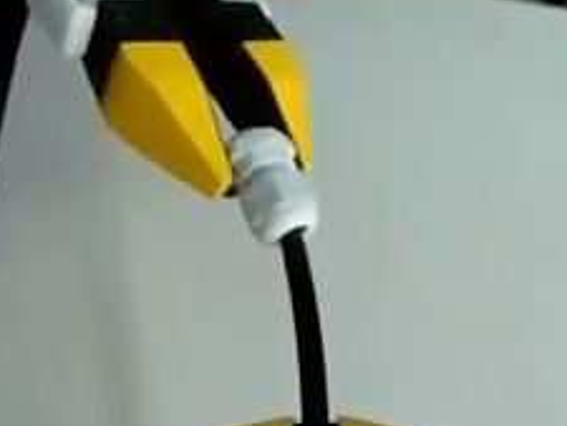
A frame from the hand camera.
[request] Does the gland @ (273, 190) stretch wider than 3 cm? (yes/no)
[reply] no
